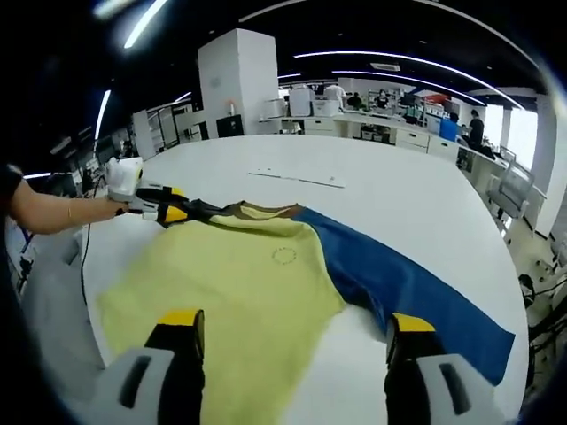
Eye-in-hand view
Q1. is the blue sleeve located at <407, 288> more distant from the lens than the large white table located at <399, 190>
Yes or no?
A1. No

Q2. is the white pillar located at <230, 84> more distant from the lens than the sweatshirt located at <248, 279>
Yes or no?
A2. Yes

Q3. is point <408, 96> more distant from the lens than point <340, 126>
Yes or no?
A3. Yes

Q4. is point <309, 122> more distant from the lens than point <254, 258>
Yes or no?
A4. Yes

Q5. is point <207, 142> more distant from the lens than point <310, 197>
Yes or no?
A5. Yes

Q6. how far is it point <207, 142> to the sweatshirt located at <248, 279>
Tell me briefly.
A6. 139.0 centimeters or so.

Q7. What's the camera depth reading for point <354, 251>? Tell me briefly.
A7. Somewhere near 25.4 centimeters.

